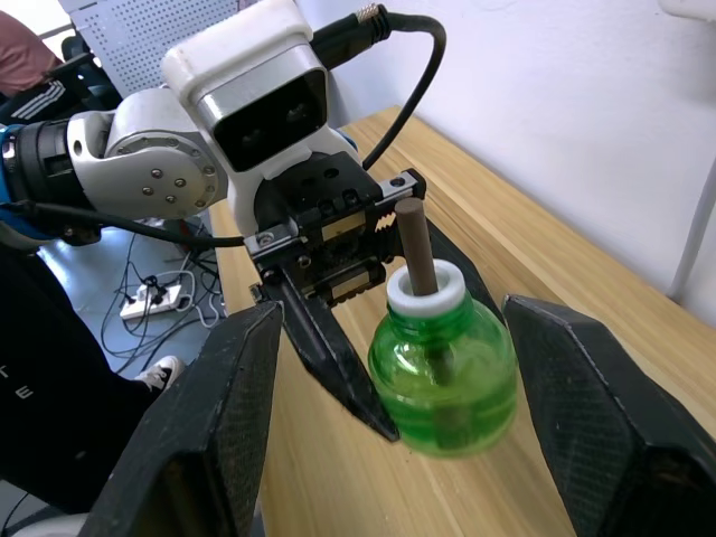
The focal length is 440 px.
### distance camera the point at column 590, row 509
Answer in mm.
Roughly 68 millimetres from the viewpoint.

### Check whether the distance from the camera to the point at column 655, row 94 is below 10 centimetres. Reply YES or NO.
NO

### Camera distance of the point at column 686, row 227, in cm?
Approximately 26.4 centimetres.

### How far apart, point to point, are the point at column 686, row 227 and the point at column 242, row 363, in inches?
It's about 11.6 inches.

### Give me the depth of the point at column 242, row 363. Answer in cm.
7.2 centimetres from the camera.

